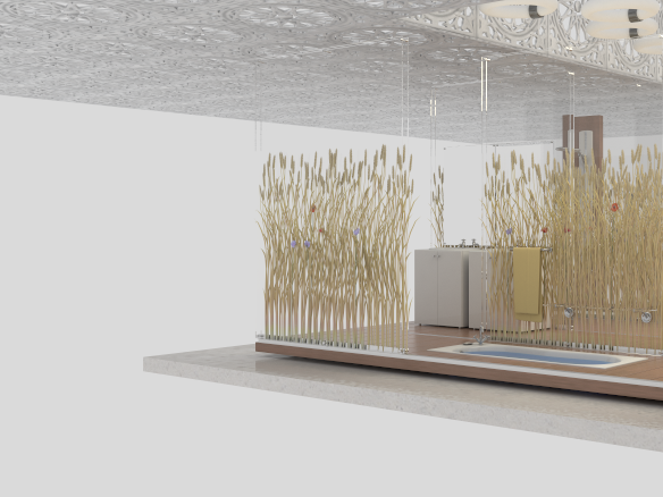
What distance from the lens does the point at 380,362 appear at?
842 cm

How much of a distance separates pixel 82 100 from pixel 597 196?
8447 millimetres

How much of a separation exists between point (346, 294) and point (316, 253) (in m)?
0.51

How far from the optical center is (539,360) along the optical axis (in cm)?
813

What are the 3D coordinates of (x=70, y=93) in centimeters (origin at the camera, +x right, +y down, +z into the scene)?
(-342, -205, 1360)

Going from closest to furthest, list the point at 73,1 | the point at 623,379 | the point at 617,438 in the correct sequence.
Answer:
the point at 617,438 → the point at 623,379 → the point at 73,1

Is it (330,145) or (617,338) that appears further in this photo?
(330,145)

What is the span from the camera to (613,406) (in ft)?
21.9

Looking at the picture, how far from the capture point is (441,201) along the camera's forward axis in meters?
11.1

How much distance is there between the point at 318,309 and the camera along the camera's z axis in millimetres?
8905

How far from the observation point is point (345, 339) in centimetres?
867

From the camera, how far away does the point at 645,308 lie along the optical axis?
803cm

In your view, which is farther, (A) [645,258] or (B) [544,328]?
(B) [544,328]

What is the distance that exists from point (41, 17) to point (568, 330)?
518 cm

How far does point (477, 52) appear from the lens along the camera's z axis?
10015 mm

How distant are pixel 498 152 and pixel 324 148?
1590mm

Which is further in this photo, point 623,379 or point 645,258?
point 645,258

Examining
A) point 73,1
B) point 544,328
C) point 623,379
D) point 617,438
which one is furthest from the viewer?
point 544,328

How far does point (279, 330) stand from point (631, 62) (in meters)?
3.90

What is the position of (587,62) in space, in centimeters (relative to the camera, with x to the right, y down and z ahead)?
(217, -157, 835)

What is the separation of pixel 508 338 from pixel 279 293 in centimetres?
211

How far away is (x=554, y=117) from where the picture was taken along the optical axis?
8594 mm

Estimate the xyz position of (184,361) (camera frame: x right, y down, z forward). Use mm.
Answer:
(-1312, 1014, 9243)
